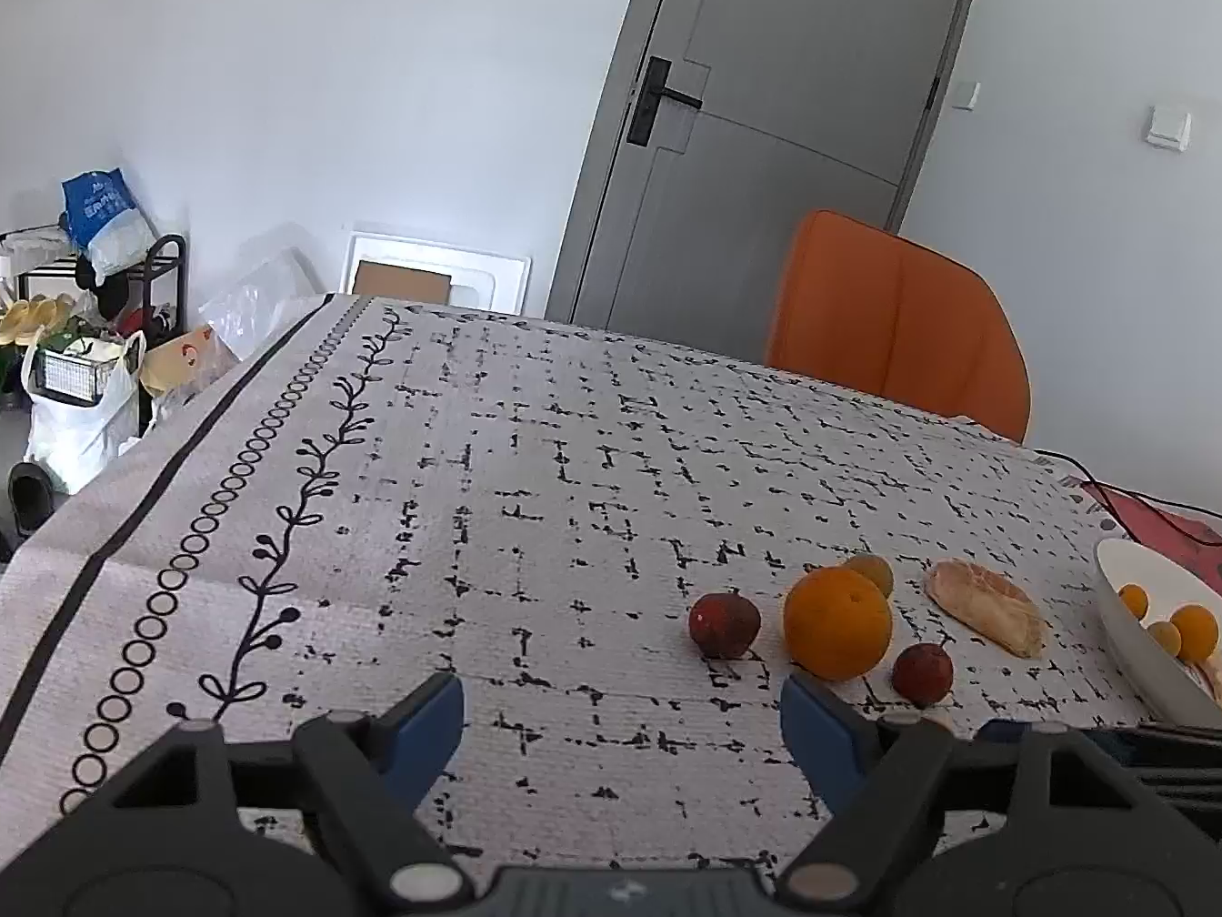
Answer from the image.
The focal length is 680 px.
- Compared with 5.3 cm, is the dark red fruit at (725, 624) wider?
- no
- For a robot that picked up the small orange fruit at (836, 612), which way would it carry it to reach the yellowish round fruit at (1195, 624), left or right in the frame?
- right
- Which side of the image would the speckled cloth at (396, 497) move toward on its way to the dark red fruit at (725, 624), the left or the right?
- right
